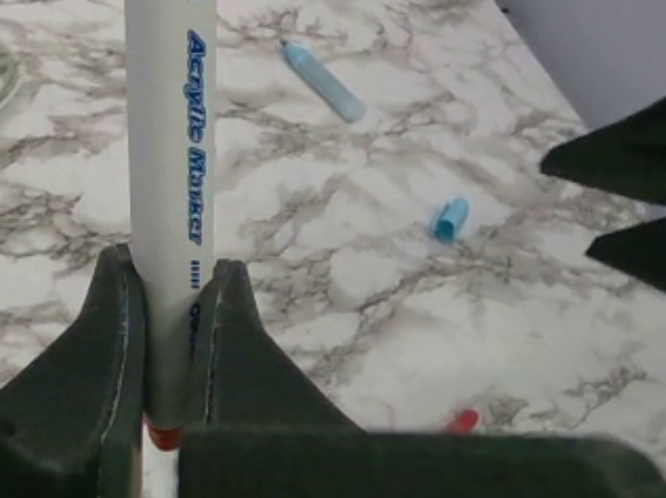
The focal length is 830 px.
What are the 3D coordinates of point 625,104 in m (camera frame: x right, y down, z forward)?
(0.326, -0.165, 0.963)

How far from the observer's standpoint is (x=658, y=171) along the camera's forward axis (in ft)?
1.28

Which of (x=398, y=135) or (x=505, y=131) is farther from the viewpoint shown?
(x=505, y=131)

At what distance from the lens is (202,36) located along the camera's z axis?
10.8cm

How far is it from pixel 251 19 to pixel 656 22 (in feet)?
1.50

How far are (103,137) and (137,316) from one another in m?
0.51

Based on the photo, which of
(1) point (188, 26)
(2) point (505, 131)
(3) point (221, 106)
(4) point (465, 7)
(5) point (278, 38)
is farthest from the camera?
(4) point (465, 7)

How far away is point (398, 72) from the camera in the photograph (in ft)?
2.70

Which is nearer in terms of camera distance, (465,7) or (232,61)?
(232,61)

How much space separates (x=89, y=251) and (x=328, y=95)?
29.5 centimetres

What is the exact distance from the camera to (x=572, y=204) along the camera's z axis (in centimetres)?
82.9

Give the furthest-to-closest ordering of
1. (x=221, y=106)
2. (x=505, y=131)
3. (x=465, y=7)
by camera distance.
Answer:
1. (x=465, y=7)
2. (x=505, y=131)
3. (x=221, y=106)

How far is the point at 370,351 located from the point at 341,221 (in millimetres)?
114

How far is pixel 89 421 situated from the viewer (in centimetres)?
7.7

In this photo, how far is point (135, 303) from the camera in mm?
116

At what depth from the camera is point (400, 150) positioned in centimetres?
75.1

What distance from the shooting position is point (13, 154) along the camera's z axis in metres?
0.55

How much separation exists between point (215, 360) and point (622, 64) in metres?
0.95

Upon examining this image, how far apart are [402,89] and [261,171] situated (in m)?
0.22

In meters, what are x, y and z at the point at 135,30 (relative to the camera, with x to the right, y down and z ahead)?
(-0.026, -0.029, 0.105)

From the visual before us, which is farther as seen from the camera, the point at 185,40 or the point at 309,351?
the point at 309,351

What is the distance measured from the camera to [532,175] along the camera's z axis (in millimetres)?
827

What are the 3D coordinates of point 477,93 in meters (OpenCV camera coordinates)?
(0.148, -0.162, 0.866)
